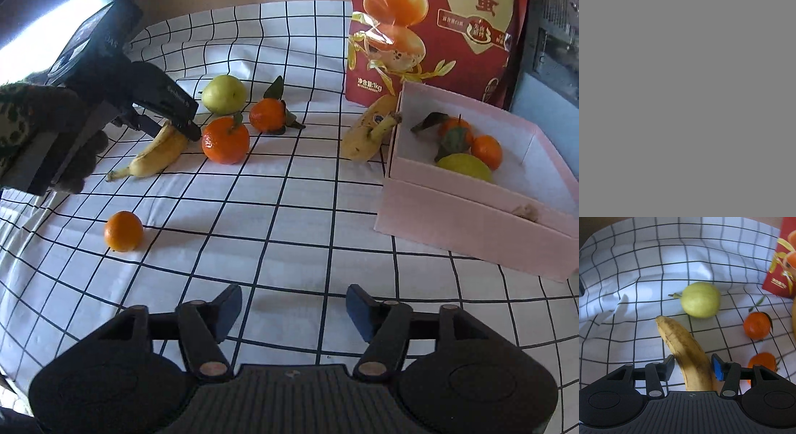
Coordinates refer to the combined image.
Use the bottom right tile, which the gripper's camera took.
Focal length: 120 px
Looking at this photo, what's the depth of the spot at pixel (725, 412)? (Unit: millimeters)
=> 44
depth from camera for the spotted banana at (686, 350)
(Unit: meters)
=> 0.126
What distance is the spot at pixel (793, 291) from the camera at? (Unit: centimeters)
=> 22.3
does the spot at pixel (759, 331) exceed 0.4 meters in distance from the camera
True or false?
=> false
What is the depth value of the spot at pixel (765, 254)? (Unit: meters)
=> 0.249
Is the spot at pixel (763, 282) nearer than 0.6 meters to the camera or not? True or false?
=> true
